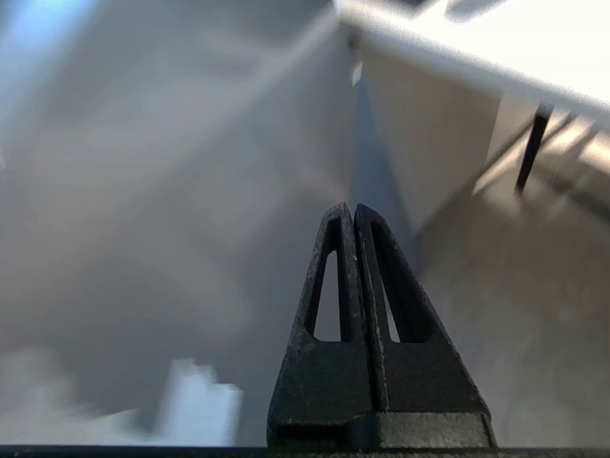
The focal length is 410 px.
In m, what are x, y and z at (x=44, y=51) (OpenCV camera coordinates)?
(-0.258, -0.176, 0.415)

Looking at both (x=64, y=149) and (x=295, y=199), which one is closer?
(x=64, y=149)

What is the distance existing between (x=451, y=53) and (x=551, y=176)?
960mm

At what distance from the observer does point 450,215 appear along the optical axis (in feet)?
4.47

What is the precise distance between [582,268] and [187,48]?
116.6cm

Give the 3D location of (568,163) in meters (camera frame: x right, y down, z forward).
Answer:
(0.856, -0.215, 1.309)

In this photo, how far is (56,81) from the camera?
1.424 feet

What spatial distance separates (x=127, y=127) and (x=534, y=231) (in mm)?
1178

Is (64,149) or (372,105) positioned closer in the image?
(64,149)

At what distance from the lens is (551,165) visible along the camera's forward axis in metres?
1.32

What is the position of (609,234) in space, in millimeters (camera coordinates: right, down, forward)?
(873, 15, 1151)

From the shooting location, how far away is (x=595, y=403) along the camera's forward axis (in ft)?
3.17

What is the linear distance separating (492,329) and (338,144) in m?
0.74

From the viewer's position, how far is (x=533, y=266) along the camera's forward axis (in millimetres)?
1184

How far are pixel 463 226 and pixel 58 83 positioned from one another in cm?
118.8

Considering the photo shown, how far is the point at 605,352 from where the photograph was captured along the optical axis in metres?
1.01

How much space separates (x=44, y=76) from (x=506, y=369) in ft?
3.79

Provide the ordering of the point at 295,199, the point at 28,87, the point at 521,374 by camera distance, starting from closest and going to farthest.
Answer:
1. the point at 28,87
2. the point at 295,199
3. the point at 521,374

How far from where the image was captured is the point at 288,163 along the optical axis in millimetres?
704

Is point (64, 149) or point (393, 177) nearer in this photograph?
point (64, 149)

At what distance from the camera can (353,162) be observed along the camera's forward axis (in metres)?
0.82

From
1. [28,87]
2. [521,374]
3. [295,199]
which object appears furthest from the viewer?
[521,374]

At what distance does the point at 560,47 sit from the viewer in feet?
1.62
